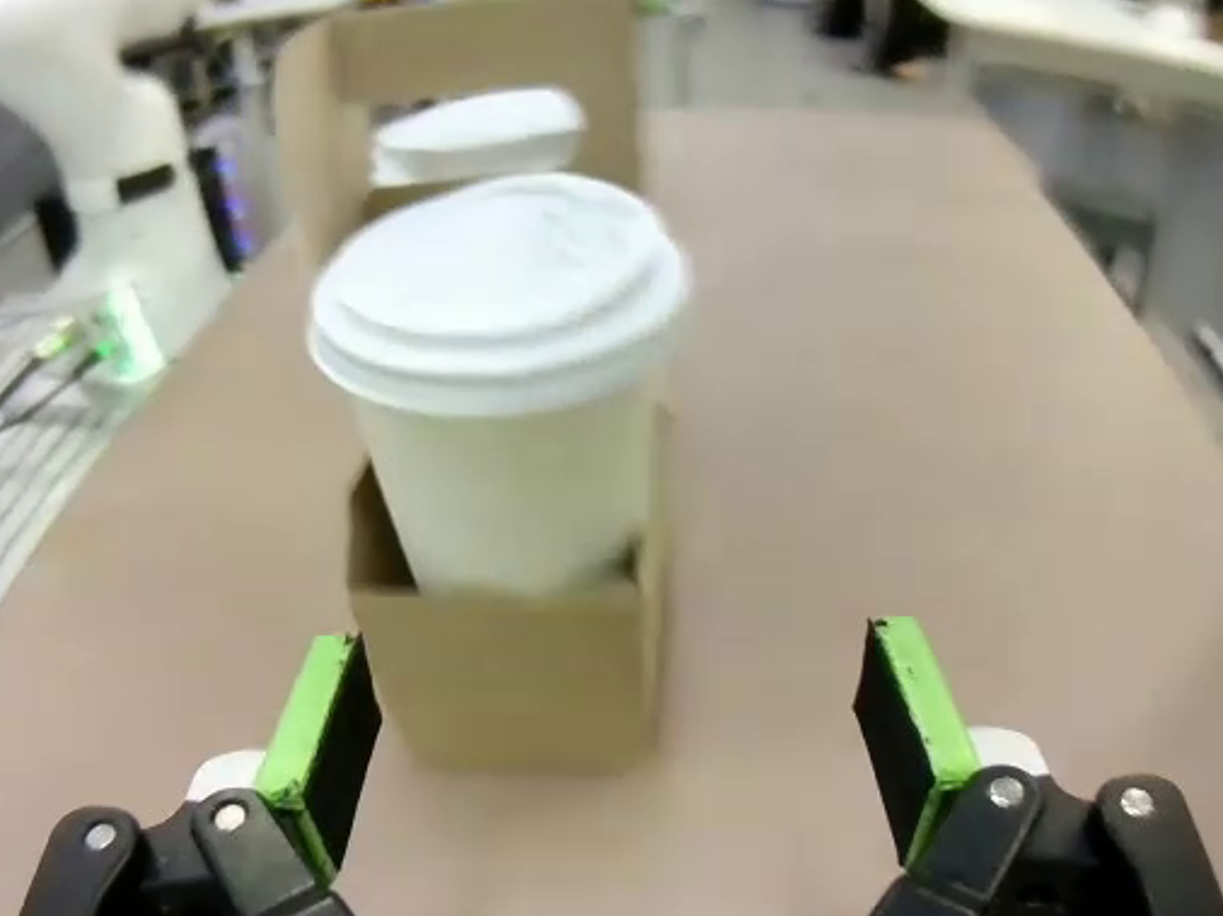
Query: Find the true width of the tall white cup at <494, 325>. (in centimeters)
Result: 8.3 centimeters wide.
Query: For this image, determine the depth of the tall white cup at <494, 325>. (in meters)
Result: Its depth is about 0.176 meters.
